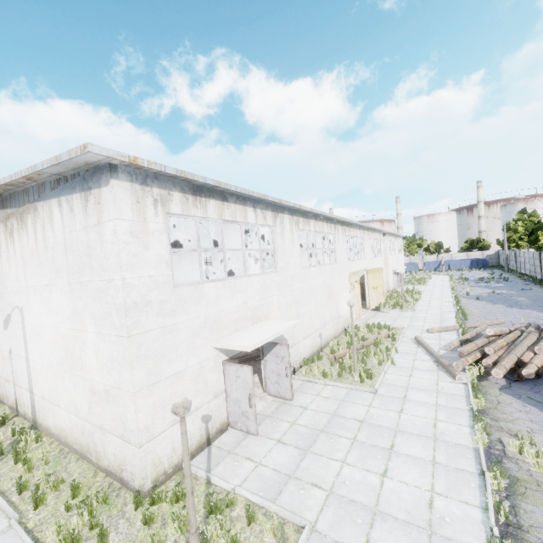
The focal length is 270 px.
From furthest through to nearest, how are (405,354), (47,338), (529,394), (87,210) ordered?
(405,354) → (529,394) → (47,338) → (87,210)

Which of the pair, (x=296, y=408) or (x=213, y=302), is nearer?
(x=213, y=302)

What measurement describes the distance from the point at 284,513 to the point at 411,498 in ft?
9.14

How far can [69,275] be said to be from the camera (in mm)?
7727

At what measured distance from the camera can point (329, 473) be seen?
269 inches

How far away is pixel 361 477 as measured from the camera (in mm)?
6609

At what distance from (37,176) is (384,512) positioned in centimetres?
1175

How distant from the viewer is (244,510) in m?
5.99

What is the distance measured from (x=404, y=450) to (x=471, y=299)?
25.3m

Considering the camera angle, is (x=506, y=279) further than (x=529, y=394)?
Yes

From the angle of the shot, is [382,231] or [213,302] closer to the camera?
[213,302]

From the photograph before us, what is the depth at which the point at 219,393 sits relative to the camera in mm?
8727

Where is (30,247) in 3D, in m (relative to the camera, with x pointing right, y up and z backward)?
(-8.14, 0.82, -9.16)

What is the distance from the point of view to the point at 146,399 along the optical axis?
6.65 meters

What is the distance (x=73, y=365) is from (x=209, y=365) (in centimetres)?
394

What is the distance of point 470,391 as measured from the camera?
977 centimetres

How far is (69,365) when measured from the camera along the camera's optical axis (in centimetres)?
816

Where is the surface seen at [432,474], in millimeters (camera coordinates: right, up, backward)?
(3852, -4868, -6504)

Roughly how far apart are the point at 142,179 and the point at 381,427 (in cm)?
992

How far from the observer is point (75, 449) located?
8.42 m

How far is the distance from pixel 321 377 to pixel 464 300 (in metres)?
22.1

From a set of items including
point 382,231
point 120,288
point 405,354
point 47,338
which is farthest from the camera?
point 382,231

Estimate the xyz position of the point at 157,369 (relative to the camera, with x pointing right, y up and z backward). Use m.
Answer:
(-2.92, -2.51, -6.94)
